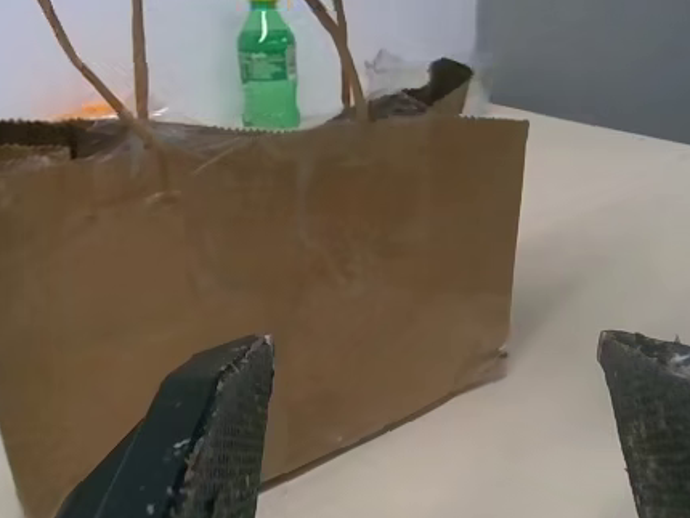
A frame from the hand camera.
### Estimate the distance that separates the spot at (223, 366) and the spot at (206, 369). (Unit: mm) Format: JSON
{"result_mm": 3}

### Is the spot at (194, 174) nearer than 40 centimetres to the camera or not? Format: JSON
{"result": true}

